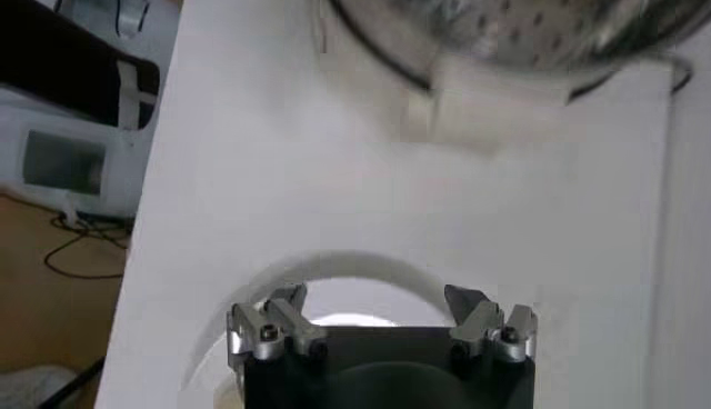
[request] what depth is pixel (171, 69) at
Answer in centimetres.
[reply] about 38.5 cm
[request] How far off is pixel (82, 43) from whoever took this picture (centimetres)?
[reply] about 72.1 cm
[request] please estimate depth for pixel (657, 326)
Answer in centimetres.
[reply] about 42.8 cm
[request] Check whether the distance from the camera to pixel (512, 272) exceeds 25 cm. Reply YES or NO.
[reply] YES
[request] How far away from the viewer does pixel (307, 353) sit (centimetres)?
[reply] about 14.4 cm
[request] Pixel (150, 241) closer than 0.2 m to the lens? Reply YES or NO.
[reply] NO
